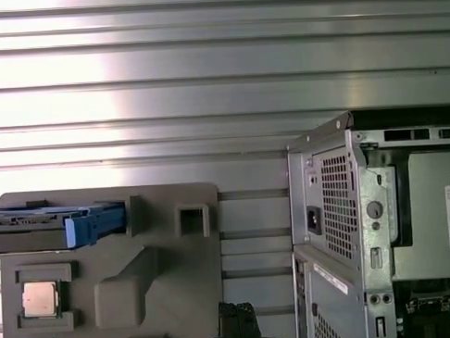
**Question:** Which way should a virtual pan shift the view, right or left, so that the processor chip at (40, 298) drifts toward the centre?
**Answer:** left

**Question:** Which statement about distance from the camera is true: the disk is nearer or the processor chip at (40, 298) is nearer?
**Answer:** the disk is nearer

**Question:** If someone denied that the disk is nearer the camera than the processor chip at (40, 298), would they be right or wrong?
**Answer:** wrong

**Question:** Counting pixel rows from the top of the image, which of the processor chip at (40, 298) or the disk has the lower row index?
**Answer:** the disk

**Question:** To keep the disk in the shot while discarding one half, left or right, which half goes?
**Answer:** right

